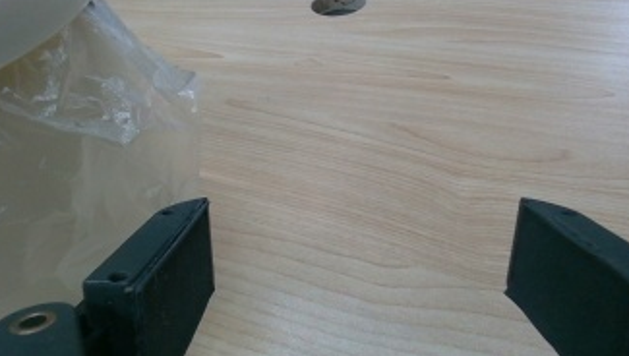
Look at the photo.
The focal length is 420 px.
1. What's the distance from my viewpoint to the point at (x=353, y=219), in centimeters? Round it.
about 21 cm
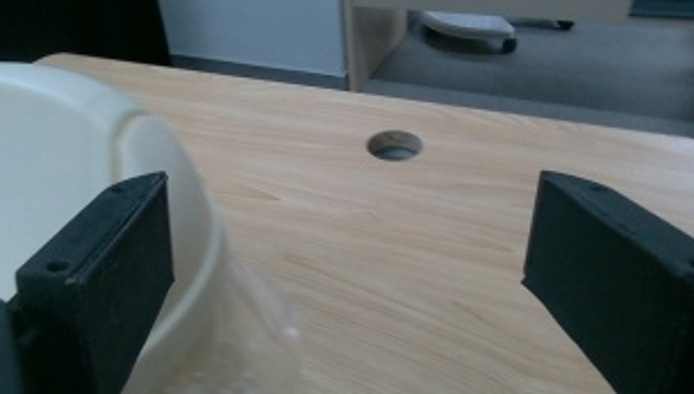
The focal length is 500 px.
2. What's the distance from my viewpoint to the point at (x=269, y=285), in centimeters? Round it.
about 32 cm
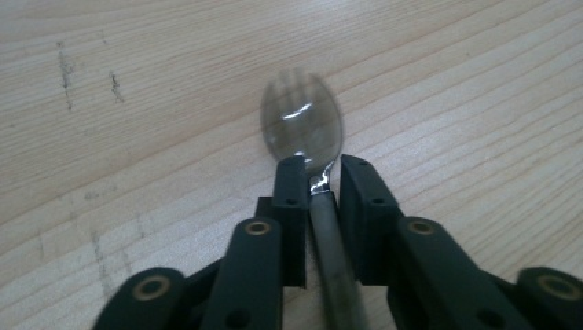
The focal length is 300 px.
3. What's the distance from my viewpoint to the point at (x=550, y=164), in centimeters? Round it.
about 12 cm
